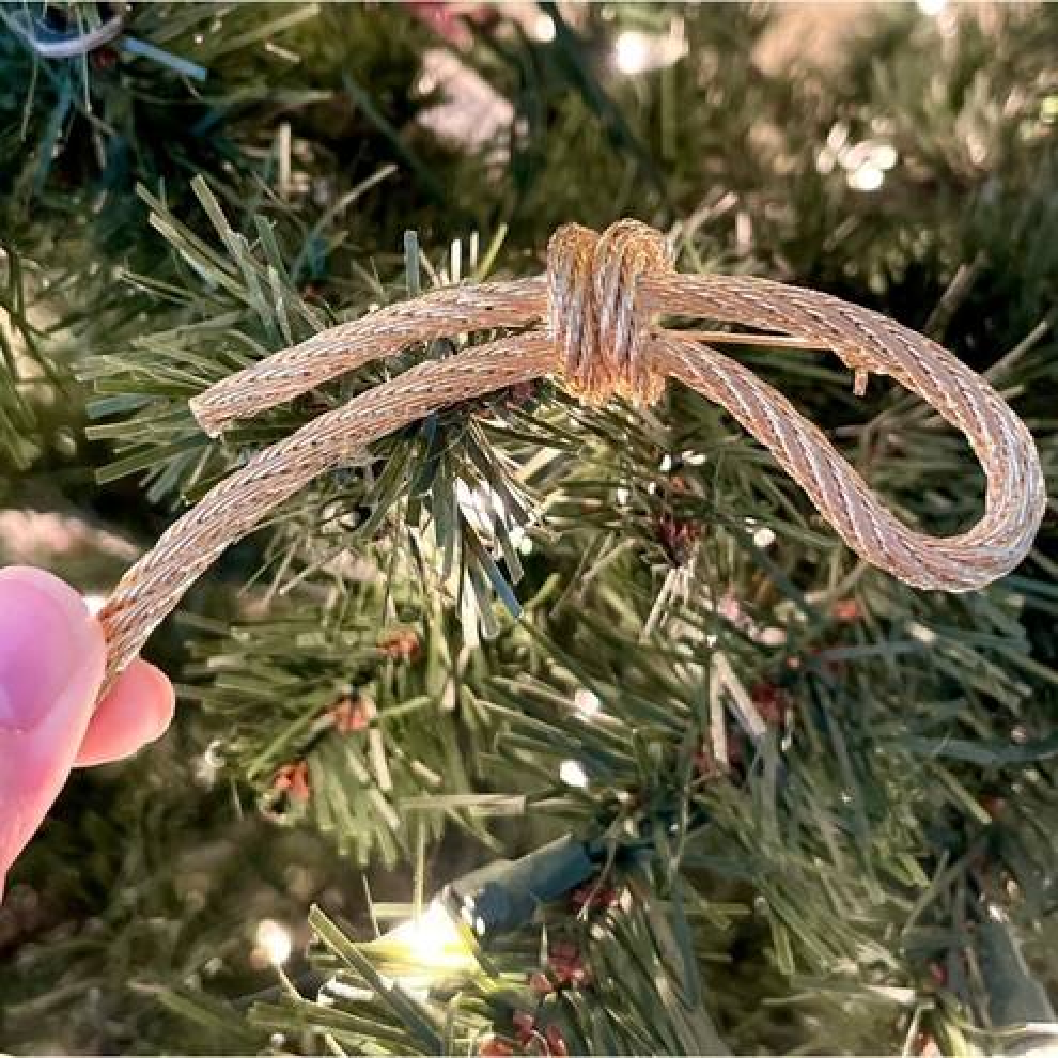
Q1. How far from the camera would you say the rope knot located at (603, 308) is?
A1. 10.8 in

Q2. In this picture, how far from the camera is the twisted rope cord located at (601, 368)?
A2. 10.9 in

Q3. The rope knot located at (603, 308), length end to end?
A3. 0.9 in

